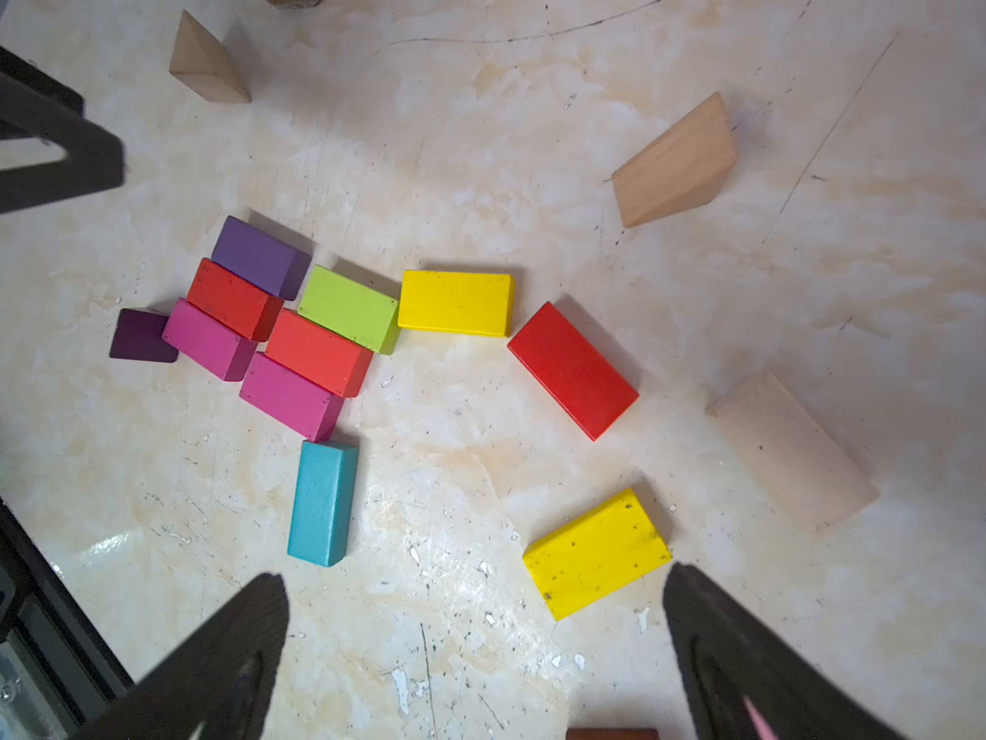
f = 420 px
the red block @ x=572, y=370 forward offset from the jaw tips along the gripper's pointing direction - 4.5 in
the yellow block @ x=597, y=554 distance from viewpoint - 7.5 in
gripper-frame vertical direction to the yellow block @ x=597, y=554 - down
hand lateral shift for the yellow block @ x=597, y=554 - right 2.2 in
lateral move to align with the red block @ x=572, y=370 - right 1.8 in
